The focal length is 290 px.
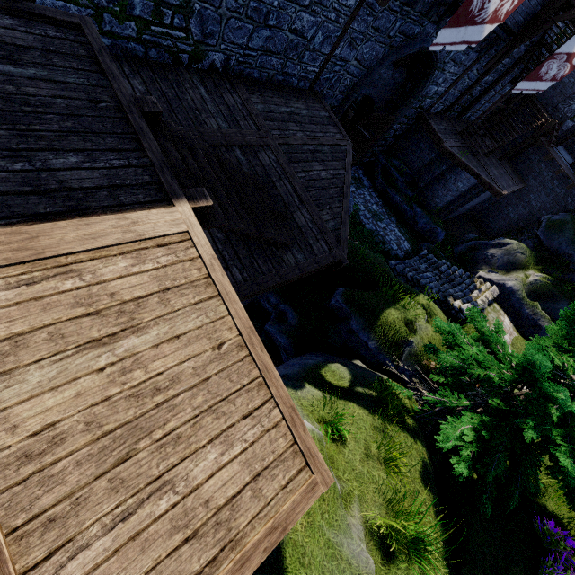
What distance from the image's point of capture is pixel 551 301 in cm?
1697

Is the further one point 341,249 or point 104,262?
point 341,249

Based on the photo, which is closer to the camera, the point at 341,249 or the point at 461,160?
the point at 341,249

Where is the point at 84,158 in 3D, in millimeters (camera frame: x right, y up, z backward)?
(-1992, 1267, -2826)

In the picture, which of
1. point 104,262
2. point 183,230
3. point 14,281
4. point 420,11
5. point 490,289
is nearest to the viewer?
point 14,281

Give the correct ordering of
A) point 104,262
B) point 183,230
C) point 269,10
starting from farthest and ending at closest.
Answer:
1. point 269,10
2. point 183,230
3. point 104,262

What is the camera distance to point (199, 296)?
2.83 m

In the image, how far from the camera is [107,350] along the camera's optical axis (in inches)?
89.0

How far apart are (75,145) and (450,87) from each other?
18.8m

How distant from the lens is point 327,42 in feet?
29.2

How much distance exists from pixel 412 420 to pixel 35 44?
8100mm

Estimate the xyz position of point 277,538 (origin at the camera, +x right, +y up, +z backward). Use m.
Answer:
(-0.08, -1.99, -2.28)

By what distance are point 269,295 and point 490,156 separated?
2043cm

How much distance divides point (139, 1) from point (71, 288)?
683 cm

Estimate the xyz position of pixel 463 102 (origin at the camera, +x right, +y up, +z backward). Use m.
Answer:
(10.90, 11.46, -17.84)

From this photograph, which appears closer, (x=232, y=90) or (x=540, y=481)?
(x=540, y=481)

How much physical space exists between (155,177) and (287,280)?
3.59m

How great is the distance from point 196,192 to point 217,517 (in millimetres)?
3113

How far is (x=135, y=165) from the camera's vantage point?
3090 millimetres

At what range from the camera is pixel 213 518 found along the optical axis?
216cm

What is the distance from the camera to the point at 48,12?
3.30 meters

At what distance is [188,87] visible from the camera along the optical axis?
711cm

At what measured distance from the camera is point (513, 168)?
857 inches
